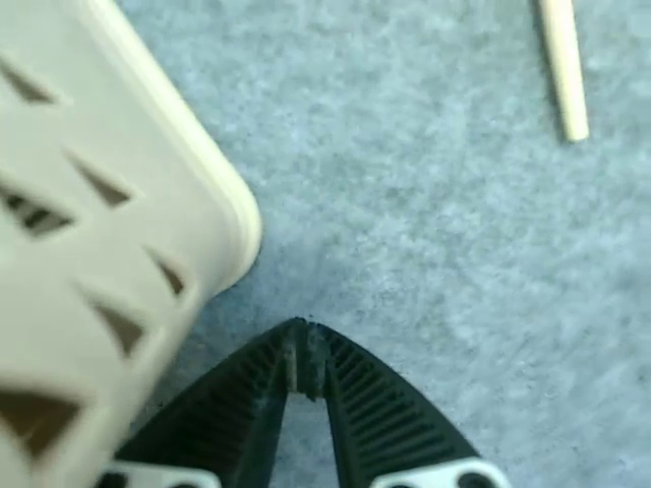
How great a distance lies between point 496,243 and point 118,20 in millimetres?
107

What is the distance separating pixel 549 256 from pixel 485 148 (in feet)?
0.111

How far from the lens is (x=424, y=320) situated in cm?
12.5

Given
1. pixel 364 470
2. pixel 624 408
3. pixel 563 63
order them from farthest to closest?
pixel 624 408, pixel 563 63, pixel 364 470

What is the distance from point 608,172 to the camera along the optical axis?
11.6 cm

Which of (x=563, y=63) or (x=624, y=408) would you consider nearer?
(x=563, y=63)

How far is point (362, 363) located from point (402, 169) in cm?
4.9

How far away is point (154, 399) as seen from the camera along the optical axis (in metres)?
0.133

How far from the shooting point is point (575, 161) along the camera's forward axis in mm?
115

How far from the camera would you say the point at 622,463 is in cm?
13.7

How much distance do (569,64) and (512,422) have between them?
9.7 cm

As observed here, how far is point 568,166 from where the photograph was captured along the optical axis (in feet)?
0.379

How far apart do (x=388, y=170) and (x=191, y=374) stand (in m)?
0.079

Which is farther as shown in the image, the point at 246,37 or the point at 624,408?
the point at 624,408

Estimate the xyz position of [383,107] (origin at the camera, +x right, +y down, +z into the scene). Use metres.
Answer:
(0.011, -0.033, 0.112)

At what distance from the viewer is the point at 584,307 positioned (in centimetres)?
12.5

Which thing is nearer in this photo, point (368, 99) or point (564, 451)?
point (368, 99)

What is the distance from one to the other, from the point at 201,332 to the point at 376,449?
64mm

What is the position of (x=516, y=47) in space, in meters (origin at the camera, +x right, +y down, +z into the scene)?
(0.042, -0.046, 0.109)

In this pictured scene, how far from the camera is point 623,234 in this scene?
12.0 cm

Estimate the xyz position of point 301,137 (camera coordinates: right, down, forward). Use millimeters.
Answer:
(-9, -26, 113)

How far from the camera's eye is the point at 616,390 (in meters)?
0.131

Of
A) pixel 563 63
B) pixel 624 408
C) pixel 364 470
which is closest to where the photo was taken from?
pixel 364 470
